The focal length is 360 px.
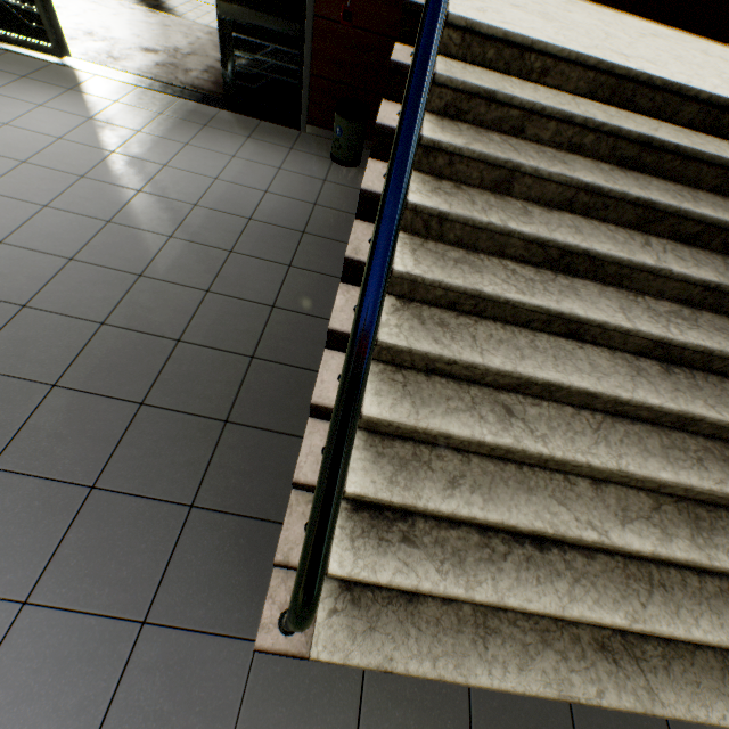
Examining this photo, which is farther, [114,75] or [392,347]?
[114,75]

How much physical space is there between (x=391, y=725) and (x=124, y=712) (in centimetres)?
108

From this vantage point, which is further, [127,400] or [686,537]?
[127,400]

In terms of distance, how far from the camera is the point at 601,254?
1.79 metres

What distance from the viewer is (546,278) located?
1871 millimetres

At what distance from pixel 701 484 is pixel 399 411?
150 centimetres

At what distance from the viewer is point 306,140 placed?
4.46 meters

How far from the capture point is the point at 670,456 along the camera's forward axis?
1.80m

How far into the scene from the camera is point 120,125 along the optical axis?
3850mm

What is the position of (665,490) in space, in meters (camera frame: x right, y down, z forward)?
(1.53, 0.64, 1.85)

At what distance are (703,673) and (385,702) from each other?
1540mm

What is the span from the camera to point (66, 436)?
1.98m

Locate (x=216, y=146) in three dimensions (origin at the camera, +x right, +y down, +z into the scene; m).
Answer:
(-1.61, -2.38, 3.98)

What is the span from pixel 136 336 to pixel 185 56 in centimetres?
512

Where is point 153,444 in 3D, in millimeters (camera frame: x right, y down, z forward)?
(-1182, 449, 2039)

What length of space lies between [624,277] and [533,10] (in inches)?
76.4

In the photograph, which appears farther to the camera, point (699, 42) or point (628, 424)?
point (699, 42)

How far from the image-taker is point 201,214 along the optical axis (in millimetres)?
3268

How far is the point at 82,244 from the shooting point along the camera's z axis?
279 centimetres

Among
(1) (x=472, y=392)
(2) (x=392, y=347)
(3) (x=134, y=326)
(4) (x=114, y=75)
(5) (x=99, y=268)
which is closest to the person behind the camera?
(2) (x=392, y=347)

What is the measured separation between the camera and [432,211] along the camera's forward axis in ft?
5.67

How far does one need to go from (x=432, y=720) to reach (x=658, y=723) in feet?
3.73

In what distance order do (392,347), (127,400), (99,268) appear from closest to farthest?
1. (392,347)
2. (127,400)
3. (99,268)
